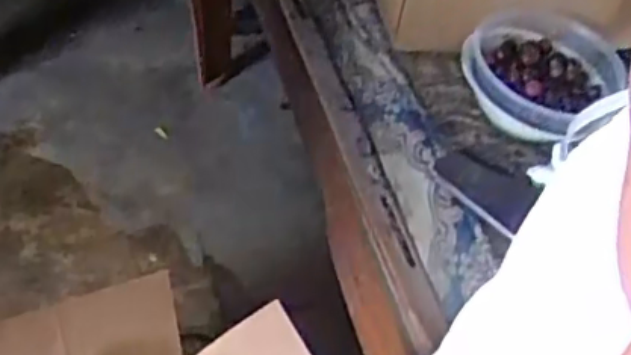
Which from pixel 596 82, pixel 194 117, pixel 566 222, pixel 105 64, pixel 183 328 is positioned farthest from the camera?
pixel 105 64

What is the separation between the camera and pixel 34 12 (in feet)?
4.700

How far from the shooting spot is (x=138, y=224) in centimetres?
124.1

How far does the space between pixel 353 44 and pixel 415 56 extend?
80 mm

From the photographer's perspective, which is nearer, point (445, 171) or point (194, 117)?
point (445, 171)

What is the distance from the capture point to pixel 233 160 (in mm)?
1275

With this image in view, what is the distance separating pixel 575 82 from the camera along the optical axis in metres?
0.922

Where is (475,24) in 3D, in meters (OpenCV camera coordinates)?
(0.179, -0.171, 0.948)

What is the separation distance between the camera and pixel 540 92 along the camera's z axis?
0.904 m

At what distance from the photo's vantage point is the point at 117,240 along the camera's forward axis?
46.19 inches

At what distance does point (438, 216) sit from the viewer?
80.3 cm

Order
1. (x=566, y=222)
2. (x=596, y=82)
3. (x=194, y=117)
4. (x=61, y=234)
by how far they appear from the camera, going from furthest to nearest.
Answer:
(x=194, y=117) → (x=61, y=234) → (x=596, y=82) → (x=566, y=222)

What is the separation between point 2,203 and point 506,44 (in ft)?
2.543

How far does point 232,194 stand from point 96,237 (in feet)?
0.684

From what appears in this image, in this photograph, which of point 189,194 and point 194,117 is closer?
point 189,194

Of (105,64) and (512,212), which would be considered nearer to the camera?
(512,212)

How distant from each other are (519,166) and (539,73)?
4.74 inches

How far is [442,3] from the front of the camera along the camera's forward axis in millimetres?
932

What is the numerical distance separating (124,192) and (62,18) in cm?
44.3

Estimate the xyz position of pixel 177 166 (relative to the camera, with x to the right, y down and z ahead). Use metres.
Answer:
(-0.204, -0.016, 1.246)

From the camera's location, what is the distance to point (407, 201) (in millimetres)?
853

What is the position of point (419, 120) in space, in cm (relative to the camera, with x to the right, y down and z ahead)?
(10.9, -6.0, 88.7)

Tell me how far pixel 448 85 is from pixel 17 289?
0.636 m
